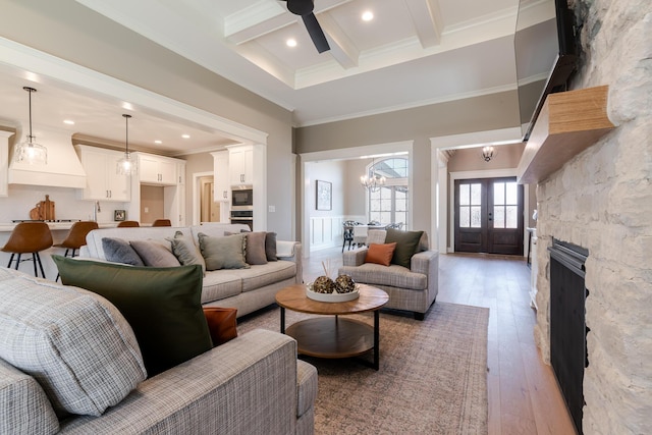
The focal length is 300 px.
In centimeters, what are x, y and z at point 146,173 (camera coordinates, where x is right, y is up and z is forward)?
(-420, 102, 697)

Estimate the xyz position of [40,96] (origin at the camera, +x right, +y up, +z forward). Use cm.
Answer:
(-407, 173, 425)

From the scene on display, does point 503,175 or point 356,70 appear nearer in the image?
point 356,70

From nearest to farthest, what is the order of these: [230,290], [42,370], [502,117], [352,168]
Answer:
[42,370]
[230,290]
[502,117]
[352,168]

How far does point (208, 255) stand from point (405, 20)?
334cm

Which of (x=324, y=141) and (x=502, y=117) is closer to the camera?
(x=502, y=117)

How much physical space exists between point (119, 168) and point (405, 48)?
16.4ft

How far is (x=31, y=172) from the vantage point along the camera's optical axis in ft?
16.4

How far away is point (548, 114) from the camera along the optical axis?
110 centimetres

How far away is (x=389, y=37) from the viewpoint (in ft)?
12.1

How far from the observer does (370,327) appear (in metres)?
2.39

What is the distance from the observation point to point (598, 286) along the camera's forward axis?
44.9 inches

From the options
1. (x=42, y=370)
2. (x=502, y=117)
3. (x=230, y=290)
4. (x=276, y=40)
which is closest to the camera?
(x=42, y=370)

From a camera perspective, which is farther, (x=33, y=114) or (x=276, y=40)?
(x=33, y=114)

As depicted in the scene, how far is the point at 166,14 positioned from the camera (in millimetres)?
2980

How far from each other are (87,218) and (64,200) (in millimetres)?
531

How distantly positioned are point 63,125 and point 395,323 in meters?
6.63

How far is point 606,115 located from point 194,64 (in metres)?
4.07

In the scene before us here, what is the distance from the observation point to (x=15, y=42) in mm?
2369

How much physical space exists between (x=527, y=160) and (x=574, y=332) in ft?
3.22

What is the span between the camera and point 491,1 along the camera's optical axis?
9.95 ft

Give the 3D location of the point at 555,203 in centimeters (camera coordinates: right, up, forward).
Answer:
(152, 9, 197)

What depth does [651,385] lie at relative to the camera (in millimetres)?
848
